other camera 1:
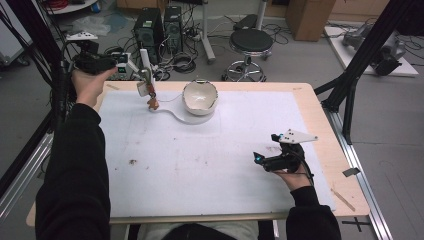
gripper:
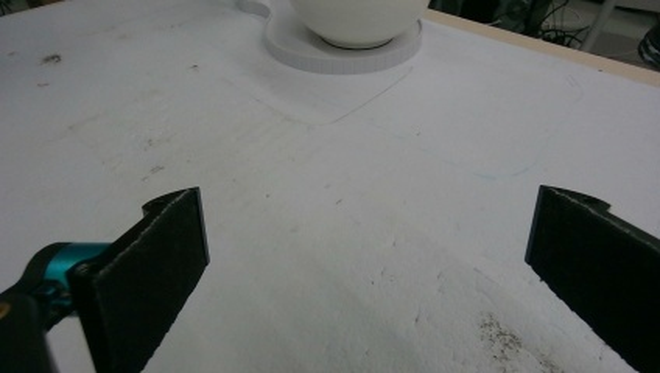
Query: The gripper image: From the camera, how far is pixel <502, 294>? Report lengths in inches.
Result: 6.4
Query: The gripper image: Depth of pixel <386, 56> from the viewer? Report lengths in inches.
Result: 12.2
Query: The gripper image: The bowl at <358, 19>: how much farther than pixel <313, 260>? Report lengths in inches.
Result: 3.7
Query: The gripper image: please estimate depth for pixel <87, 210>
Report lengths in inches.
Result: 8.1
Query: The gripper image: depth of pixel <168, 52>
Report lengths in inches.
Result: 13.8
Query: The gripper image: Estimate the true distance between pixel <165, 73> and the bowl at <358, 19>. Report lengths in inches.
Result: 7.4
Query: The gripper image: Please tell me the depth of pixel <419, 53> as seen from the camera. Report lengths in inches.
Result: 13.3
